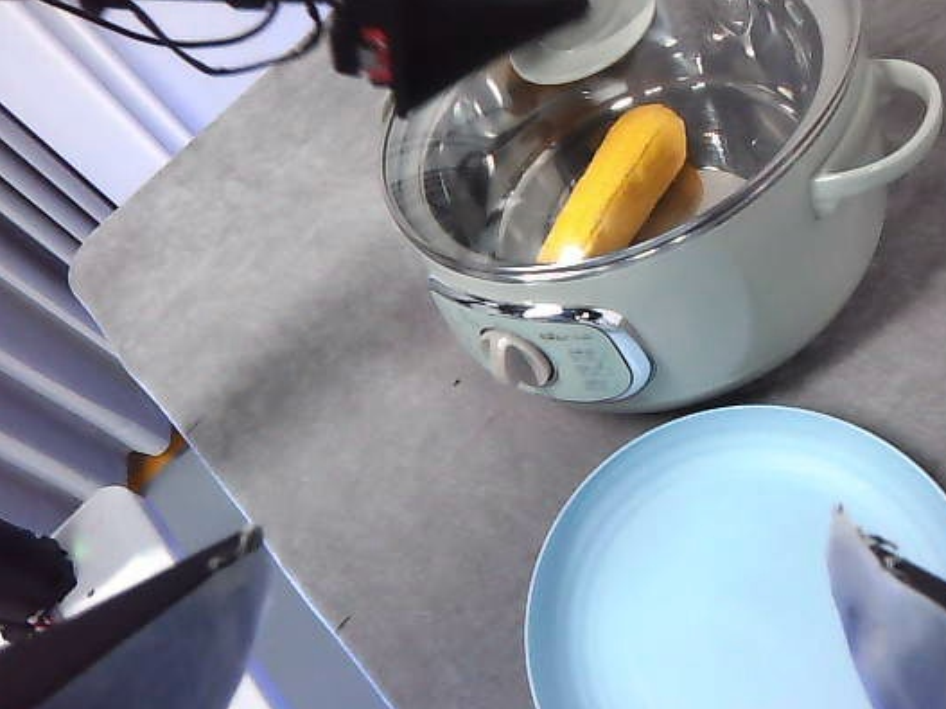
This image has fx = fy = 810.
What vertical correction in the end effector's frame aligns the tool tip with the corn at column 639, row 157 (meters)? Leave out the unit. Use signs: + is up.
0.033
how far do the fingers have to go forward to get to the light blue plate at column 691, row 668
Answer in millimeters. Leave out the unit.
179
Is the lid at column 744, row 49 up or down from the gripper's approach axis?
up
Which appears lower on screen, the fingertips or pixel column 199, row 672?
pixel column 199, row 672
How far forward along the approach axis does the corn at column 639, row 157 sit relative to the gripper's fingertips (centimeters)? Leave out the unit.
33.7
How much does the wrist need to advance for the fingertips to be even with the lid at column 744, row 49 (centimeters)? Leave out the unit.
35.5
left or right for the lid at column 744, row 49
right
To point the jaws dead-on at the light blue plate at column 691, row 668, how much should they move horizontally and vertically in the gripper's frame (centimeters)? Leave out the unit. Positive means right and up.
6.1, -17.5
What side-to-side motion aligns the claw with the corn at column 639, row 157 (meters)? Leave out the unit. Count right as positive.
0.046
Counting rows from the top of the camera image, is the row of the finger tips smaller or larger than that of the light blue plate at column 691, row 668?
smaller
